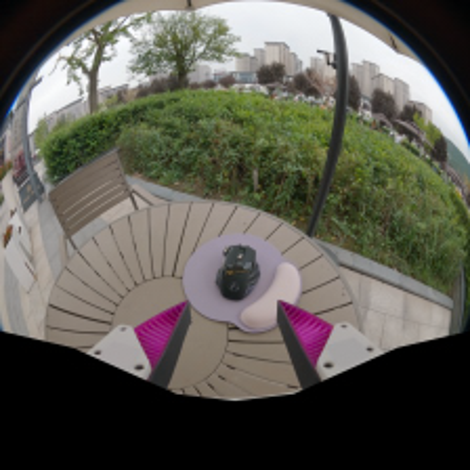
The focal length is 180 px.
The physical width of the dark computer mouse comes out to 0.081 m.
